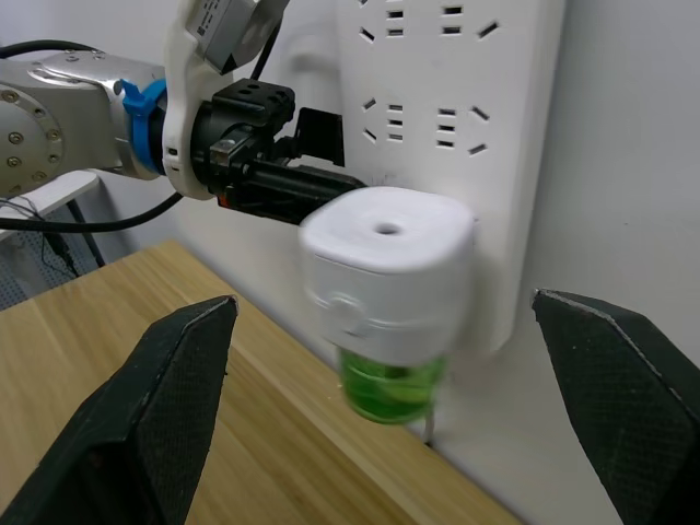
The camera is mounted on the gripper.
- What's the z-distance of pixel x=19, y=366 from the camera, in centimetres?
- Looks like 45.7 centimetres.
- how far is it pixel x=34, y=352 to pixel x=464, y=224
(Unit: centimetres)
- Somewhere around 52.5 centimetres.
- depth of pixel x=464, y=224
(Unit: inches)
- Somewhere near 6.1 inches.
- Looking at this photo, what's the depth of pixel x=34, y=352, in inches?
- It's about 18.7 inches away.
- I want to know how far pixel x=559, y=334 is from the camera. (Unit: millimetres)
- It's about 93 millimetres away.
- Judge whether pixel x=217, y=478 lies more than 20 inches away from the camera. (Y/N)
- N
